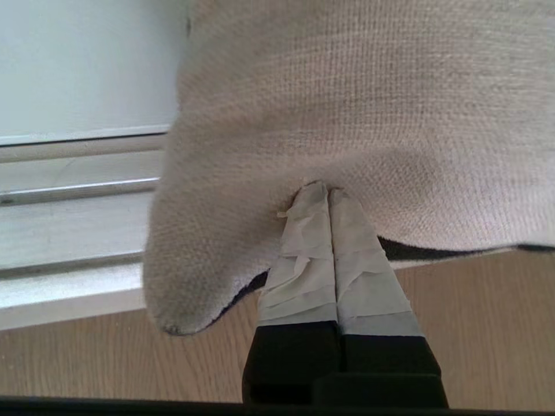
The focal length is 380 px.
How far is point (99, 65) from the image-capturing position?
211mm

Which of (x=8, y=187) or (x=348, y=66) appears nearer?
(x=348, y=66)

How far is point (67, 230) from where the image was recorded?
0.210 meters

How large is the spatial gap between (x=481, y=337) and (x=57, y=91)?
377 mm

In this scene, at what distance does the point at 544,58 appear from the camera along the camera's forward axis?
4.29 inches

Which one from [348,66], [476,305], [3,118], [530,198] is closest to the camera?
[348,66]

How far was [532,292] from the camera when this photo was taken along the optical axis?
13.50 inches

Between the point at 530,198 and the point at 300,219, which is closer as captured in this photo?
the point at 300,219

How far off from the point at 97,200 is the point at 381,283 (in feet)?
0.586

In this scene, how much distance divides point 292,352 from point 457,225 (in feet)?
0.288

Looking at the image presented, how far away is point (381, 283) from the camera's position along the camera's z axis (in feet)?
0.285

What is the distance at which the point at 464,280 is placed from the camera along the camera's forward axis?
33.0cm

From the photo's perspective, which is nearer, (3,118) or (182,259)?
(182,259)

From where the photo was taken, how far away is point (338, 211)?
0.358ft

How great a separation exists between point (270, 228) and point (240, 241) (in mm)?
11

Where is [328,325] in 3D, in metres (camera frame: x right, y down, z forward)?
(0.011, 0.025, 0.079)

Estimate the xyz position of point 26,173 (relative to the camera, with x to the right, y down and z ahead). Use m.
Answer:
(-0.136, -0.019, 0.206)

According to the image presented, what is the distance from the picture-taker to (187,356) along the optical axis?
28.7 centimetres

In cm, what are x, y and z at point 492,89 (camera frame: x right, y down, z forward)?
(6.4, -3.5, 10.9)

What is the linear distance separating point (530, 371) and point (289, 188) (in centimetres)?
36.4

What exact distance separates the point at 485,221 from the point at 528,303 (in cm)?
28.0

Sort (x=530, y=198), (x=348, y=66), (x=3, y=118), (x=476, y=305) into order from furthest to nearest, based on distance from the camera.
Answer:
(x=476, y=305) > (x=3, y=118) > (x=530, y=198) > (x=348, y=66)

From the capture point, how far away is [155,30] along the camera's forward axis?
21.6 centimetres
